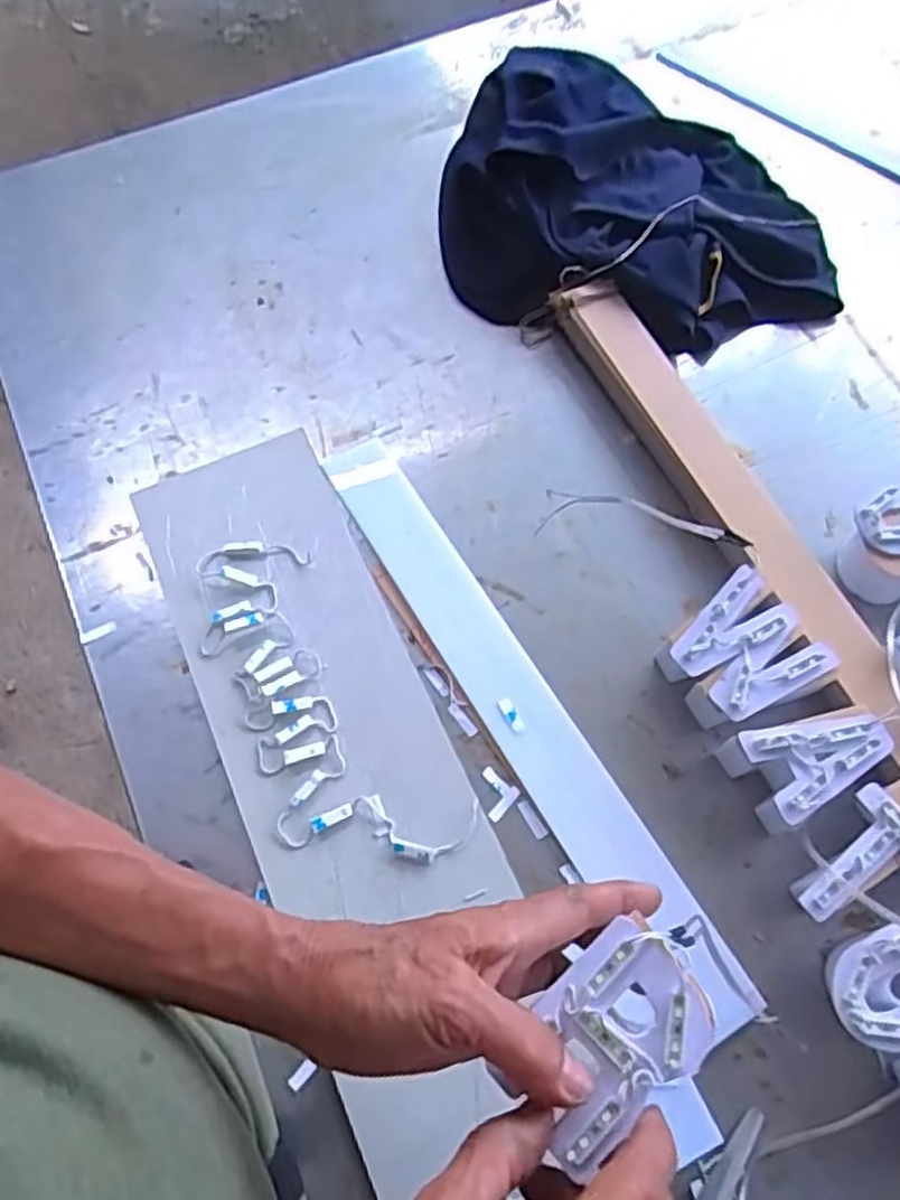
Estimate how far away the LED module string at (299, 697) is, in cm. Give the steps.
Endpoints: (212, 550), (428, 865)
Real size ~ 25.2 cm
Size in the image = sqrt((428 - 212)**2 + (865 - 550)**2) = 382 px
Focal length ~ 800 px
Distance from the camera = focal length * real size / size in the image = 800 * 25.2 / 382 = 52.8 cm
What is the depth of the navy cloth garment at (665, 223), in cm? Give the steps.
Endpoints: (439, 239), (825, 241)
Real size ~ 33.5 cm
Size in the image = sqrt((825 - 439)**2 + (241 - 239)**2) = 386 px
Distance from the camera = focal length * real size / size in the image = 800 * 33.5 / 386 = 69.4 cm
